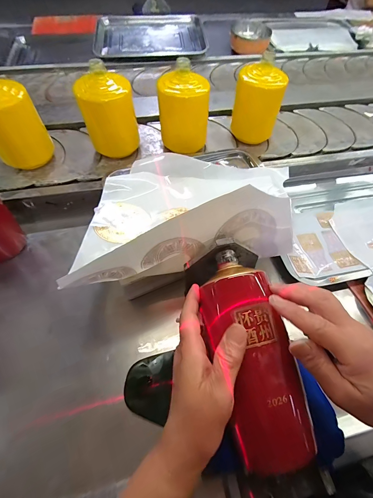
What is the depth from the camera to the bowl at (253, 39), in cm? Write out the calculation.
Edges: (230, 37), (271, 37)
Physical span parallel to the image plane ≈ 14.5 cm
Span in pixels = 271 − 230 = 41 px
Focal length ≈ 250 px
Depth = focal length × physical span / span in pixels = 250 × 14.5 / 41 = 88.4 cm
